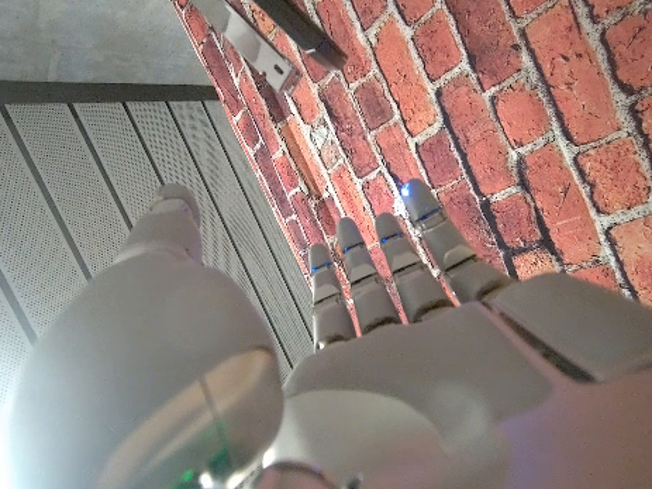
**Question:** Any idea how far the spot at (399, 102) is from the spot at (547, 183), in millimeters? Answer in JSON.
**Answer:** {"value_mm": 274}

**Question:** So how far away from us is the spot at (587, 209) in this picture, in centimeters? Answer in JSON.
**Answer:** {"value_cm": 47.7}

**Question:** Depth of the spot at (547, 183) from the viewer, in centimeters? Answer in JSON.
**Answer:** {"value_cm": 49.5}

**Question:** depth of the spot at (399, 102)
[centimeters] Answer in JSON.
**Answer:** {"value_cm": 58.2}

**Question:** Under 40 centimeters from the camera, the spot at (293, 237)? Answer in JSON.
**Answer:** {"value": false}

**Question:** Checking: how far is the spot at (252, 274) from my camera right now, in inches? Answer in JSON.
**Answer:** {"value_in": 61.0}

